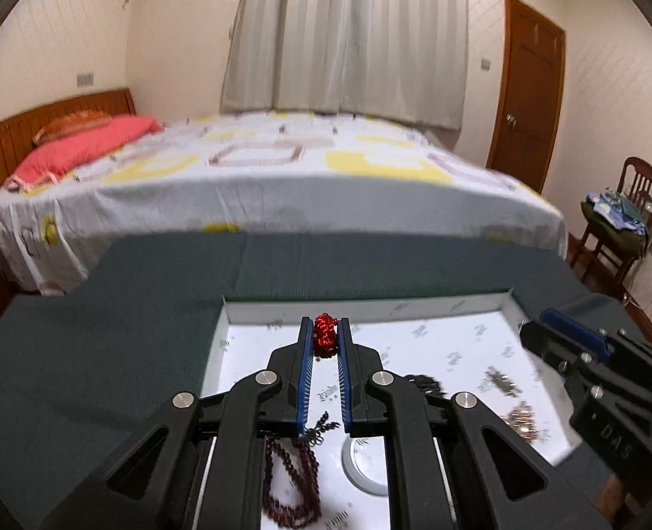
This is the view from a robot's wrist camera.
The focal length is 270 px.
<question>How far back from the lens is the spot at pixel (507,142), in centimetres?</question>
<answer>The spot at pixel (507,142) sits about 166.3 centimetres away.</answer>
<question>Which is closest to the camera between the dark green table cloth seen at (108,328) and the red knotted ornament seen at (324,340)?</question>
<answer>The red knotted ornament is nearer the lens.</answer>
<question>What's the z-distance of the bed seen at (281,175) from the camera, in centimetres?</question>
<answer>Estimated at 44.1 centimetres.</answer>
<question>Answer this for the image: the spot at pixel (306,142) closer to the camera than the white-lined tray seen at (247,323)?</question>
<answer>No</answer>
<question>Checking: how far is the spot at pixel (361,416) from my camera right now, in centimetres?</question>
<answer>Around 6.2 centimetres.</answer>
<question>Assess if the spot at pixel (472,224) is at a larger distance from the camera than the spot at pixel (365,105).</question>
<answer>No</answer>
